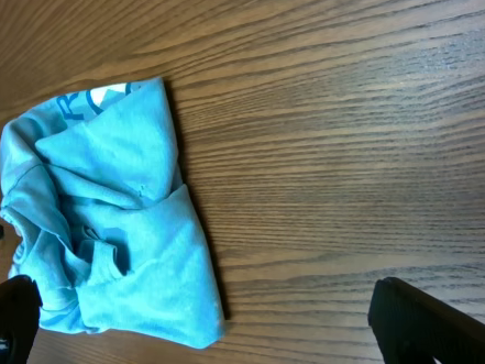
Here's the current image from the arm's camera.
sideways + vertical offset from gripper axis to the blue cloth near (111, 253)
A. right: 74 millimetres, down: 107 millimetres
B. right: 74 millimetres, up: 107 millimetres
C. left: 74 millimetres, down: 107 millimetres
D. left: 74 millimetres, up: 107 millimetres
C.
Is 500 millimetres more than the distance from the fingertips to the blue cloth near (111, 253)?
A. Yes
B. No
A.
